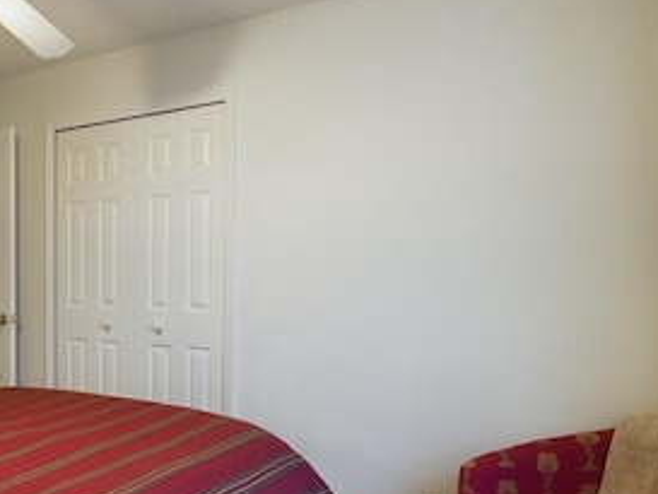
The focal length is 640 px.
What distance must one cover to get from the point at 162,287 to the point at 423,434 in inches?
59.0

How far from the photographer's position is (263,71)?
124 inches

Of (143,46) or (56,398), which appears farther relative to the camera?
(143,46)

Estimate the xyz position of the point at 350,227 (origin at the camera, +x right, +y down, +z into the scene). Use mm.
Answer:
(63, -79, 2959)

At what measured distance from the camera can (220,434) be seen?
6.37ft

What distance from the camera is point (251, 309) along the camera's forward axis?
3.14 metres

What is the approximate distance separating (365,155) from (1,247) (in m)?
2.29

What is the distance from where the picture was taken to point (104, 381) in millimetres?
3448

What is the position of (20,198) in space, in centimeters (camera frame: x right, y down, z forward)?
(-195, -30, 372)

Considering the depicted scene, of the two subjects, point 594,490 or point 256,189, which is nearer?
point 594,490

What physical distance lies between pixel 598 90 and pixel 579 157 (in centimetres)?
25

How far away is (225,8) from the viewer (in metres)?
3.03

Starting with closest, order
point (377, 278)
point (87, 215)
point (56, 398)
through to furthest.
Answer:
point (56, 398) → point (377, 278) → point (87, 215)

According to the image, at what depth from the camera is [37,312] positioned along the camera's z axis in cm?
365

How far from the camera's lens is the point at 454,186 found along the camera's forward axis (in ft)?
9.21

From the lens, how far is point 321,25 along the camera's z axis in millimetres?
3049

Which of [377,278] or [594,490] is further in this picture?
[377,278]

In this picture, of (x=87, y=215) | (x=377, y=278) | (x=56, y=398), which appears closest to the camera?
(x=56, y=398)

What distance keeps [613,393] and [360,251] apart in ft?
3.61

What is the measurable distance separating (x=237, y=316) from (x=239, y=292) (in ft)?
0.40

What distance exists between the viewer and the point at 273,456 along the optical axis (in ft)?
6.40

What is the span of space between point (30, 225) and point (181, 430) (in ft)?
7.75

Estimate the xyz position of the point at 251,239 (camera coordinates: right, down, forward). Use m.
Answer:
(-0.41, -0.03, 3.14)
